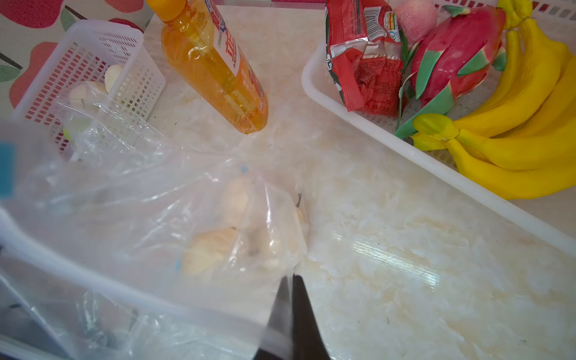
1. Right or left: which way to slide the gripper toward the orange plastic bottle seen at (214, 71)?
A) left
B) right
A)
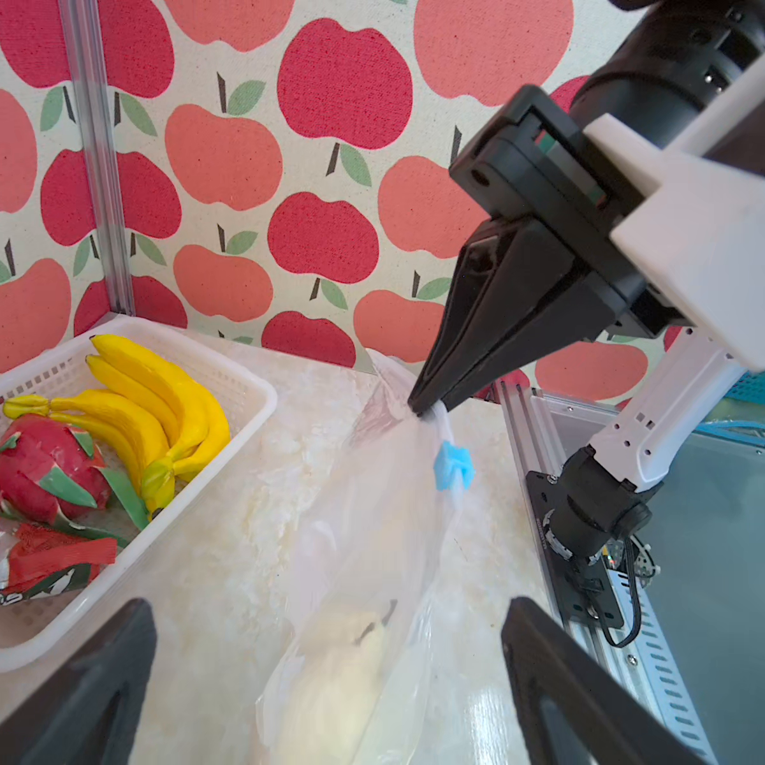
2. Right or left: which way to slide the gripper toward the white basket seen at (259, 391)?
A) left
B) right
A)
